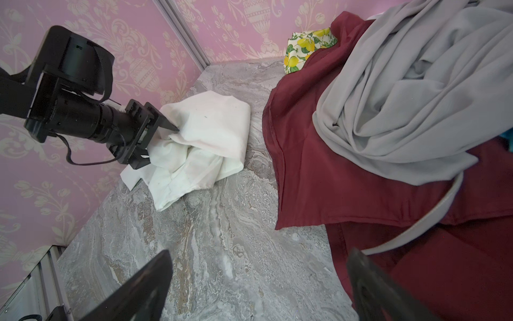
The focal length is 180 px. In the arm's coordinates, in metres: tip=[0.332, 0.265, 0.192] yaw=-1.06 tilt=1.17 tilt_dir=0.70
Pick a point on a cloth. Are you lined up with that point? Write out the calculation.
Cloth: at (195, 156)
Going straight down, the gripper lands at: (312, 285)
Gap right in the picture ≈ -0.192 m
Gap up in the picture ≈ 0.211 m
Picture right, in the arm's axes = (cos(yaw), sin(yaw)) = (cos(-1.06), sin(-1.06)) = (0.489, -0.872)
Picture up, in the arm's axes = (-sin(yaw), cos(yaw)) = (0.872, 0.489)
Move = gap right × picture right + gap up × picture up = -0.192 × (0.489, -0.872) + 0.211 × (0.872, 0.489) = (0.090, 0.271) m
New position = tip + move = (0.332, 0.265) + (0.090, 0.271) = (0.422, 0.536) m
Distance to move = √(0.090² + 0.271²) = 0.286 m
Lined up (within 0.02 m)? 0.286 ≥ 0.02, so no
